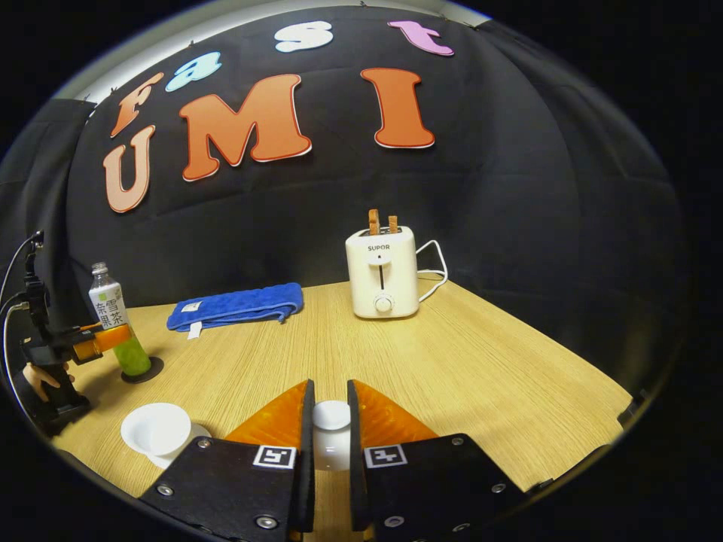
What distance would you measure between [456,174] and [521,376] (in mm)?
560

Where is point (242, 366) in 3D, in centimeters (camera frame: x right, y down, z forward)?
(-18.2, 17.0, 31.8)

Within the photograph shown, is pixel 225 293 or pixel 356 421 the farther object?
pixel 225 293

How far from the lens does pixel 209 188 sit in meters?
0.552

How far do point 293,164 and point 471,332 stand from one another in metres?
0.587

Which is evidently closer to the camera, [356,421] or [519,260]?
[356,421]

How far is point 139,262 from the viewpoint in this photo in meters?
0.579

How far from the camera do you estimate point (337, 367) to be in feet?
1.003

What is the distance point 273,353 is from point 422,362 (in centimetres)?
23.5

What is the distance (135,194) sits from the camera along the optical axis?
507mm

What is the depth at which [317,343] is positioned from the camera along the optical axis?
1.253ft

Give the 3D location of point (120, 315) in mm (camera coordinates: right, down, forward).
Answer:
(-377, 80, 233)

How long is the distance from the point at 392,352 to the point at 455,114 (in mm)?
677

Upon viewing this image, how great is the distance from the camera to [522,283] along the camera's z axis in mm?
550

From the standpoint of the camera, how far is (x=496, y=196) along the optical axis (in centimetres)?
53.9

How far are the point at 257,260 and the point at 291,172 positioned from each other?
0.295 m

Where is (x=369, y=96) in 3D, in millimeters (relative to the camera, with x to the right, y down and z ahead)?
(45, -535, 498)

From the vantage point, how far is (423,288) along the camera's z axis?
0.563 m

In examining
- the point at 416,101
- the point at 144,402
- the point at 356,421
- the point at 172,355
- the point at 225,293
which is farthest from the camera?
the point at 225,293

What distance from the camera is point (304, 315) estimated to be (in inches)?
20.21

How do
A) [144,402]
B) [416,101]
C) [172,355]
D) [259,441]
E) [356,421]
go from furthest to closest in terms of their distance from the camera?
1. [416,101]
2. [172,355]
3. [144,402]
4. [356,421]
5. [259,441]

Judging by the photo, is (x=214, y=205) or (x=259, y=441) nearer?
(x=259, y=441)

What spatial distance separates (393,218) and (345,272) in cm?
26.6
